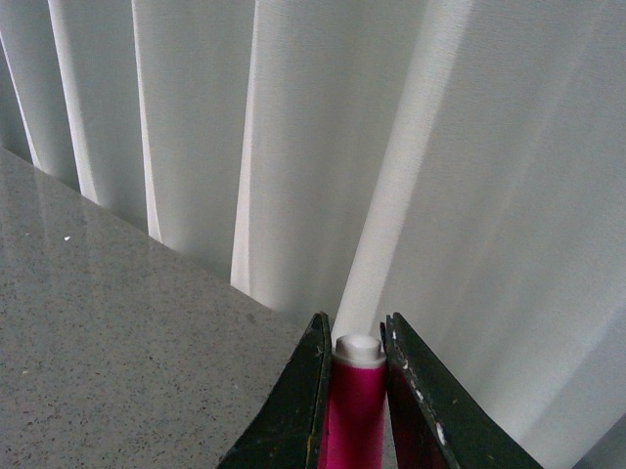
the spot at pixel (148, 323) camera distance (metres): 0.39
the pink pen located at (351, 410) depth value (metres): 0.09
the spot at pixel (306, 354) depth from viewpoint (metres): 0.08
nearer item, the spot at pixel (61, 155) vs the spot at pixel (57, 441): spot at pixel (57, 441)
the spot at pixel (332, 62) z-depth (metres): 0.31
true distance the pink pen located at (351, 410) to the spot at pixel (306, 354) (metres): 0.02
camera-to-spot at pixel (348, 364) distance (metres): 0.09
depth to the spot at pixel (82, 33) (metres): 0.44
